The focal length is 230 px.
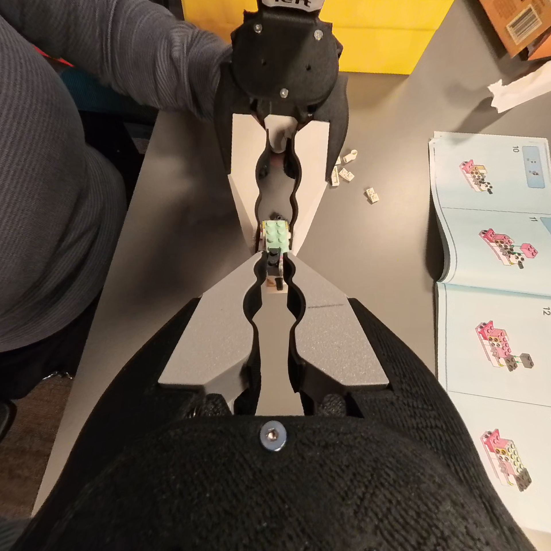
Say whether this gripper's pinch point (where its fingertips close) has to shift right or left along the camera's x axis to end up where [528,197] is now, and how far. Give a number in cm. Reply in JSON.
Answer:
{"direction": "right", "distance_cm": 27.5}

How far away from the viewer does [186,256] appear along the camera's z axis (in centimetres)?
26.2

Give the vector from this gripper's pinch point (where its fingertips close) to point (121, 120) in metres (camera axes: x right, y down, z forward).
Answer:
(-0.278, -0.267, 0.266)

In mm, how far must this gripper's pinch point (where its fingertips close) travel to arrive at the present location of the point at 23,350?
404

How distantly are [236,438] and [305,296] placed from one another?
0.190 feet

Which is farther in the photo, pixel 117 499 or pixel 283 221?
pixel 283 221

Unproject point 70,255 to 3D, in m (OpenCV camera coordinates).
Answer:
(-0.243, -0.023, 0.273)

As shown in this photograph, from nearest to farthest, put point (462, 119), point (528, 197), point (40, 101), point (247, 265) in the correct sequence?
point (247, 265), point (40, 101), point (528, 197), point (462, 119)

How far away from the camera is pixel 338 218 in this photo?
10.30 inches

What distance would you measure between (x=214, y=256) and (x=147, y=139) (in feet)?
1.14

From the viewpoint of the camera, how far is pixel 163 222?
0.899ft

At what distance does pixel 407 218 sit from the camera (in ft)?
0.84

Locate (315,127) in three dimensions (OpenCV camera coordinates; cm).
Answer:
(2.8, -10.6, 16.5)

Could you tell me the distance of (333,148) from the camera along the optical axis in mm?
167

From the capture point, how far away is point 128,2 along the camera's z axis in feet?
0.82

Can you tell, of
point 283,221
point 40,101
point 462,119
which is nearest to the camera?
point 283,221

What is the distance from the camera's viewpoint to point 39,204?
0.725 ft

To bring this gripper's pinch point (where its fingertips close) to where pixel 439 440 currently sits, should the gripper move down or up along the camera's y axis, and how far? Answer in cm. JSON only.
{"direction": "down", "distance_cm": 5.1}

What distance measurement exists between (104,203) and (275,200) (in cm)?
23.5

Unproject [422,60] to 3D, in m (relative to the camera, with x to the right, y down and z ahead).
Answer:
(0.194, -0.284, 0.305)

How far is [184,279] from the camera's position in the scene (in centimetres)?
25.6

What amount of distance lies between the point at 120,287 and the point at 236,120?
0.698 feet

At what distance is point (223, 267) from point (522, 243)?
29.7 cm

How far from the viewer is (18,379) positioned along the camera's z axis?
0.32 m

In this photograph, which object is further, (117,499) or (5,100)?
(5,100)

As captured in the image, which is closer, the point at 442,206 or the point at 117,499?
the point at 117,499

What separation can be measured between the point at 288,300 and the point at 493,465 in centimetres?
25.2
